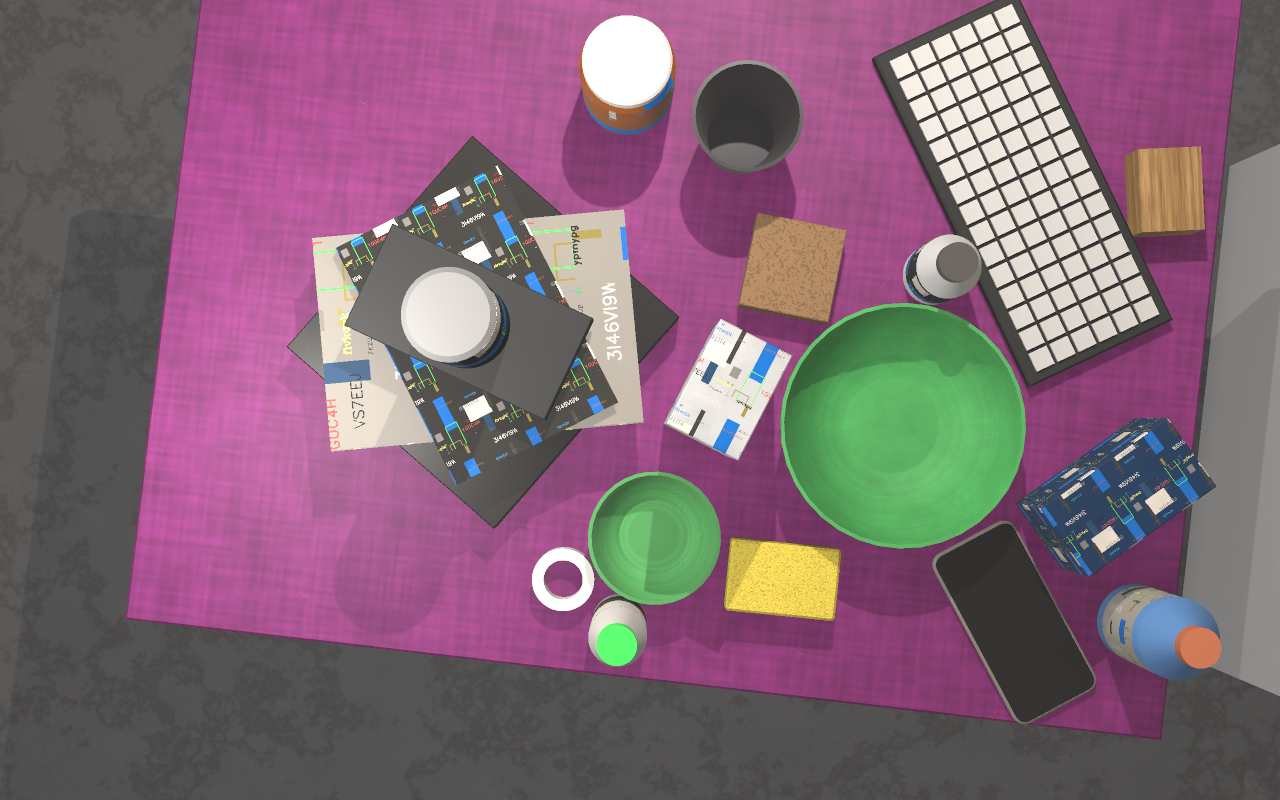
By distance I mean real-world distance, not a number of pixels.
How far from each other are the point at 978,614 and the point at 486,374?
0.451 meters

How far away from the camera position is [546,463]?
126.8 cm

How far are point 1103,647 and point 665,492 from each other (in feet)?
1.263

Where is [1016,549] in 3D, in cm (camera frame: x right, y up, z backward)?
(31.0, -12.3, -129.4)

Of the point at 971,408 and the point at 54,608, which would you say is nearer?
the point at 971,408

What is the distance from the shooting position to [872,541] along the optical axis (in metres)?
1.238

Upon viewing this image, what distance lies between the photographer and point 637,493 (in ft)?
4.236

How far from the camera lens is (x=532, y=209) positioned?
1.271 metres

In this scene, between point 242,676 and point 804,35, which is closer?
point 804,35

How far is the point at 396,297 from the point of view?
1.201 meters

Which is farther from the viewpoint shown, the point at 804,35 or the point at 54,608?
the point at 54,608

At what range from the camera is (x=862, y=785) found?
82.77 inches

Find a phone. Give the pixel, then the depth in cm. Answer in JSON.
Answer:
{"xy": [1014, 622], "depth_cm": 129.3}

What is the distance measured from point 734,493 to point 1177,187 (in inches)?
17.17

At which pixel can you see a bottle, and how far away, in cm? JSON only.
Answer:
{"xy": [942, 270], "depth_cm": 119.7}

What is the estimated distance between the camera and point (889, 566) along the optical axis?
4.271ft

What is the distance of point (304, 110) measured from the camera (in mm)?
1308

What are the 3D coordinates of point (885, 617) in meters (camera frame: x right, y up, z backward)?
(0.203, -0.180, -1.301)

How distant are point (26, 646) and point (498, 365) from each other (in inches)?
47.51
